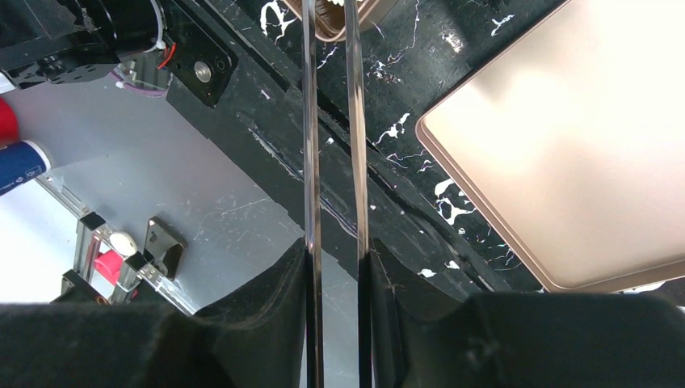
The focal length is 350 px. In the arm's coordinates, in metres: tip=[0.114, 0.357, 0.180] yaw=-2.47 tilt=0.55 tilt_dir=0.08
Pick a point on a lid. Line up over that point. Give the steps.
Lid: pixel (552, 137)
Where the gripper would land: (433, 120)
Gap right in the image: about 0.084 m
Gap up in the image: about 0.000 m
Image right, in the arm's axes = (cos(yaw), sin(yaw)) = (cos(-2.47), sin(-2.47)) = (-0.783, -0.622)
Image up, in the arm's axes = (-sin(yaw), cos(yaw)) = (0.622, -0.783)
Move = gap right * image right + gap up * image up = 0.084 * (-0.783, -0.622) + 0.000 * (0.622, -0.783) = (-0.066, -0.052) m
New position = tip + move = (0.114, 0.357) + (-0.066, -0.052) = (0.048, 0.305) m
Length of the move = sqrt((-0.066)^2 + (-0.052)^2) = 0.084 m
Lined up already (within 0.02 m)? 0.084 >= 0.02, so no
